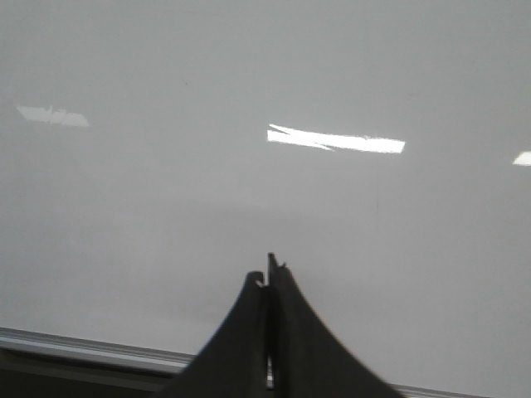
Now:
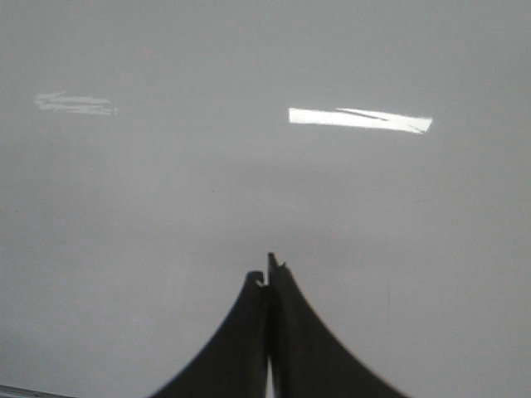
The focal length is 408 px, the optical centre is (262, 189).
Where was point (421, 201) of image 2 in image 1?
[411, 95]
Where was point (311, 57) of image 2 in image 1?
out of view
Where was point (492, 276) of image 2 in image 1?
[486, 175]
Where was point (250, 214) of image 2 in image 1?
[224, 111]
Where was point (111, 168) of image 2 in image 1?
[69, 61]
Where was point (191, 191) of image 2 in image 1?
[158, 87]
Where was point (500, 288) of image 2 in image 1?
[495, 188]
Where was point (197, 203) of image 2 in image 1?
[165, 100]
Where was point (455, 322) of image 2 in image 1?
[447, 227]
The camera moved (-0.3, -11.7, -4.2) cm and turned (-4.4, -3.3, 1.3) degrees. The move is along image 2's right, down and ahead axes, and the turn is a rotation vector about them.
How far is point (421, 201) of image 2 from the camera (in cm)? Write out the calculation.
Match in image 1: (411, 95)
Lens distortion: small
Without the rotation = (411, 95) rotated by (4.4, 3.3, -1.3) degrees = (439, 55)
Shift in y = 55 - 201 = -146 px
Pixels from centre = 55 - 189 = -134 px
Depth = (focal length × move down - pixels from centre × move ahead) / shift = (408 × (-11.7) - (-134) × (-4.2)) / (-146) = (-4773.6 - 562.8) / (-146) = -5336.4 / (-146) = 36.6 cm
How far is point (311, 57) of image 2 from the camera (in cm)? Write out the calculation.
Match in image 1: out of view, so can't triangulate
Estimated depth ≈ 37.1 cm
